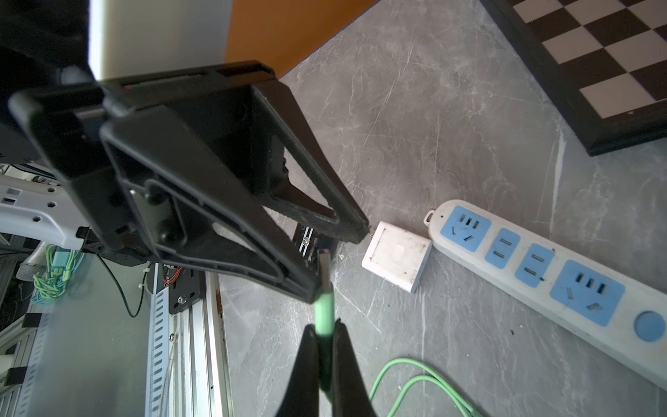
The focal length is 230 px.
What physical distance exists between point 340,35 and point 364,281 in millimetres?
448

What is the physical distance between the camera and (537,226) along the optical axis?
228 millimetres

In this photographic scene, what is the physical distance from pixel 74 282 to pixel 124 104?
0.716 meters

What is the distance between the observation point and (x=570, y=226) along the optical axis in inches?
8.59

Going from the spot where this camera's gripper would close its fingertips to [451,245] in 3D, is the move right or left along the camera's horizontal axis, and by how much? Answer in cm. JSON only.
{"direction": "right", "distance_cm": 12.1}

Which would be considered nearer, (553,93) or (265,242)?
(265,242)

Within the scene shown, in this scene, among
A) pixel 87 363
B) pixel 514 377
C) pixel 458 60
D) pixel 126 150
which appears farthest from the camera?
pixel 87 363

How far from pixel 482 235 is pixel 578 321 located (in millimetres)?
82

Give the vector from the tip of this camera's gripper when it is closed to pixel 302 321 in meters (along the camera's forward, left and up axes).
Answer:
(0.194, 0.031, -0.085)

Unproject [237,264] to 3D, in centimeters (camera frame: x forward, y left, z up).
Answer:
(9.4, 3.6, -2.3)

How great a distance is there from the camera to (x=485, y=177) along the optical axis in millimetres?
264

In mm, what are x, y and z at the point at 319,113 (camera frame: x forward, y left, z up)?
(415, 13, 150)

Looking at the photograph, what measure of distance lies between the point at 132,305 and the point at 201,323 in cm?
18.1

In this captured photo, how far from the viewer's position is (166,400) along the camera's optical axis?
326 mm

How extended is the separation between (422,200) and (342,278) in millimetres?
132

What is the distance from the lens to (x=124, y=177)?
0.257 feet

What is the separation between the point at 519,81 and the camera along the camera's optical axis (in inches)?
11.37

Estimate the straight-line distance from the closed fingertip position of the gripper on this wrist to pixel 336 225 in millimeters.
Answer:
43

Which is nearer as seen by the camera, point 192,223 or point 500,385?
point 192,223

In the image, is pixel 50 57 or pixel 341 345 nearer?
pixel 341 345

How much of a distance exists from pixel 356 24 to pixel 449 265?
1.501 feet

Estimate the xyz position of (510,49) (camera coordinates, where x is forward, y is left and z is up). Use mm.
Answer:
(310, -245, 190)

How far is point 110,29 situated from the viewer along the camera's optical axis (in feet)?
0.253

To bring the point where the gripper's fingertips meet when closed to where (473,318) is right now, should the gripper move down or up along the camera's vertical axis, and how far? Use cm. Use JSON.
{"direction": "down", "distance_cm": 5.2}

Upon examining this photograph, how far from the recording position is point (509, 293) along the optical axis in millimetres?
211

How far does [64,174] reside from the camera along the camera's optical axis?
79 mm

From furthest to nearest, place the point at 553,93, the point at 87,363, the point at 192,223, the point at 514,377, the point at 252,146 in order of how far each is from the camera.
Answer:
1. the point at 87,363
2. the point at 553,93
3. the point at 514,377
4. the point at 252,146
5. the point at 192,223
